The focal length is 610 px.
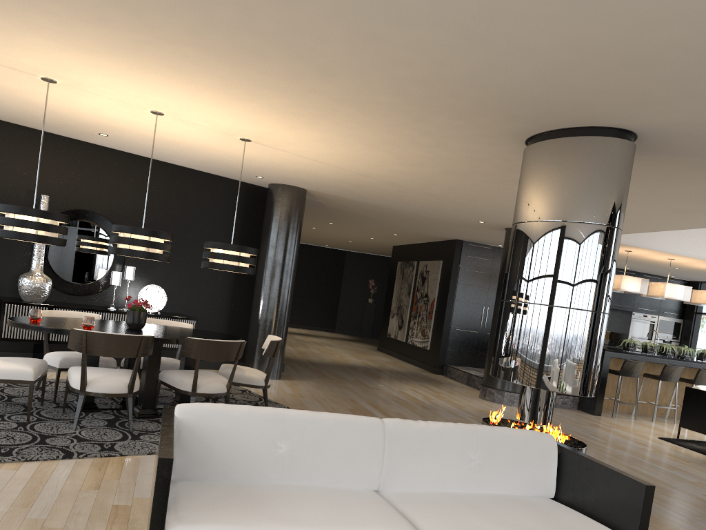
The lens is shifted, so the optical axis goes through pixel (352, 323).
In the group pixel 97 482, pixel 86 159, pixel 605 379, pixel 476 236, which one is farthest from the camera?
pixel 476 236

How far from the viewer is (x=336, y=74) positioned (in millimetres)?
3868

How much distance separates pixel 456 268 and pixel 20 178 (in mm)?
7868

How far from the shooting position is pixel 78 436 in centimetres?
457

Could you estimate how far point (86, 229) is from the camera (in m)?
7.49

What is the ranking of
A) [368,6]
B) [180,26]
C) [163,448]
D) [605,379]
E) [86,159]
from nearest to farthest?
1. [163,448]
2. [368,6]
3. [180,26]
4. [86,159]
5. [605,379]

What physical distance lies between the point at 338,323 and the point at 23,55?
15938 millimetres

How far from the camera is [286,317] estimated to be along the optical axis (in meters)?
8.68

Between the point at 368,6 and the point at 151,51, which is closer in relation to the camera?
the point at 368,6

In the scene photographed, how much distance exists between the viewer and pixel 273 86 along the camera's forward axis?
4294 millimetres

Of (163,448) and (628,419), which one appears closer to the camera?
(163,448)

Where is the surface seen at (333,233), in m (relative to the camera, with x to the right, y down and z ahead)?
(-0.48, -2.17, 14.72)

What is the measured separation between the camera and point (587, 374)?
4.21 m

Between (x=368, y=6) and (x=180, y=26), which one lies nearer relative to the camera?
(x=368, y=6)

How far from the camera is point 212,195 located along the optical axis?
8.46 m

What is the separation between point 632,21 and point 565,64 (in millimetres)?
554

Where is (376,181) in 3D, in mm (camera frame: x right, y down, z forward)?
(285, -1695, 7296)

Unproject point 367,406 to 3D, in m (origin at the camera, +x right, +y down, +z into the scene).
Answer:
(0.18, 1.04, 7.60)

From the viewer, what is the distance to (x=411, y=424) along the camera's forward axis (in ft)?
9.69

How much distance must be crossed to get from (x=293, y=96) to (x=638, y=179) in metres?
3.14

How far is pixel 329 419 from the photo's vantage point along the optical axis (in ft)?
9.25

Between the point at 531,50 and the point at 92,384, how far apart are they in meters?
3.89

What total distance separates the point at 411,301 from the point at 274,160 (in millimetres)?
7581
